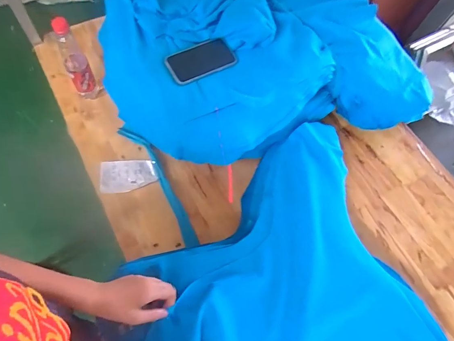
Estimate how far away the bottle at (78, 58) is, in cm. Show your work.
Edge pixels: (54, 17), (92, 98)
Actual size across the line of sight ≈ 20.9 cm
Apparent size = √((92 − 54)² + (98 − 17)²) = 89 px
Focal length ≈ 300 px
Depth = focal length × actual size / apparent size = 300 × 20.9 / 89 = 70.4 cm
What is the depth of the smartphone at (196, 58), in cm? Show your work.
Edge pixels: (169, 73), (230, 48)
Actual size across the line of sight ≈ 13.7 cm
Apparent size = √((230 − 169)² + (73 − 48)²) = 66 px
Depth = focal length × actual size / apparent size = 300 × 13.7 / 66 = 62.3 cm
